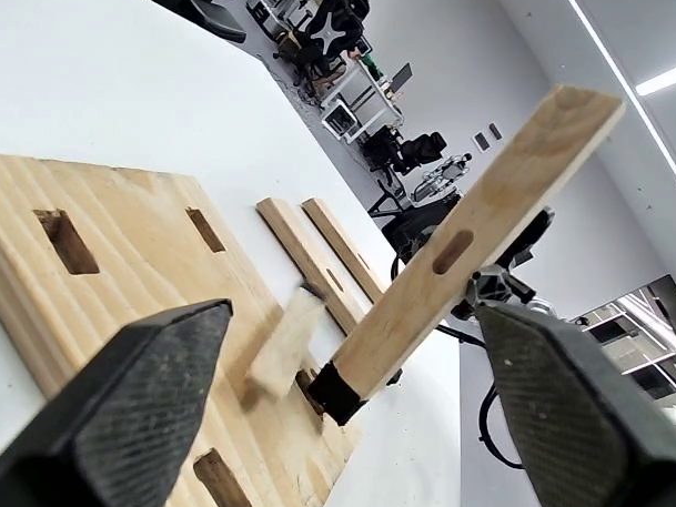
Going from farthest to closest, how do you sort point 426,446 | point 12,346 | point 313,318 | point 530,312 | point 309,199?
point 309,199 → point 426,446 → point 313,318 → point 12,346 → point 530,312

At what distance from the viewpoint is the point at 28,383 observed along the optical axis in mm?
141

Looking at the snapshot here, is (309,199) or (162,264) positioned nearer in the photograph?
(162,264)

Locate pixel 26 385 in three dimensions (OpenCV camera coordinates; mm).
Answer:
(-130, 55, 139)

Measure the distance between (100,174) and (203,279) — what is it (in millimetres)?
83

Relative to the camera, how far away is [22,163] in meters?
0.173

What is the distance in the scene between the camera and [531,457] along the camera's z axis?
0.214 feet

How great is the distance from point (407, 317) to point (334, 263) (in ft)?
0.764

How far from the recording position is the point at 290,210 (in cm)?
39.1

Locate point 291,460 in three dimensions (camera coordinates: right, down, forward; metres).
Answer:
(-0.027, 0.122, 0.190)

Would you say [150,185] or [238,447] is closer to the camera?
[238,447]

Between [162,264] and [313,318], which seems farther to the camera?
[313,318]

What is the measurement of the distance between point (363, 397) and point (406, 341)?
50mm

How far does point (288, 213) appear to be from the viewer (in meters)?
0.378

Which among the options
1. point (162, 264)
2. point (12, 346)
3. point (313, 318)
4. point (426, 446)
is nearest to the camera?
point (12, 346)

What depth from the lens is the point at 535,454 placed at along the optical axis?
0.210 feet

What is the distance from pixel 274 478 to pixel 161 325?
0.153 meters

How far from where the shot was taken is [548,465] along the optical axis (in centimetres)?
6.0

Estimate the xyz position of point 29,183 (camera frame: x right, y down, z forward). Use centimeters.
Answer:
(-14.9, -3.4, 17.0)

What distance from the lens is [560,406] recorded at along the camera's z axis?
57 millimetres

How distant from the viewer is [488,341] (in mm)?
85

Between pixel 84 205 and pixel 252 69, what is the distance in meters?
0.537

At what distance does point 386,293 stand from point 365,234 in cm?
40.7
